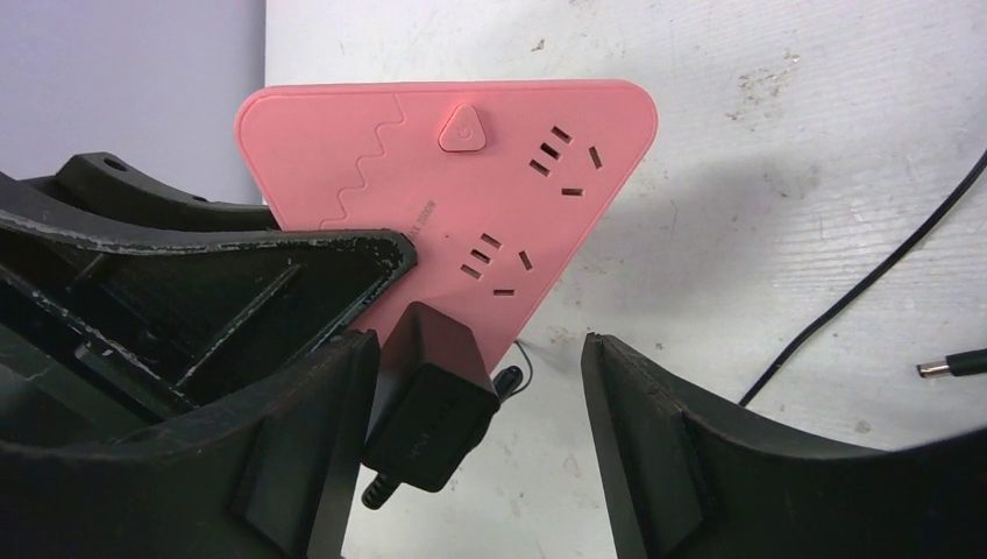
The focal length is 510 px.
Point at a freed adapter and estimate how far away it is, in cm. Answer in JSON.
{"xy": [437, 402], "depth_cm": 13.6}
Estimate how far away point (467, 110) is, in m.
0.155
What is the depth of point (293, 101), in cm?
15.1
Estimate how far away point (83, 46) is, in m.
0.543
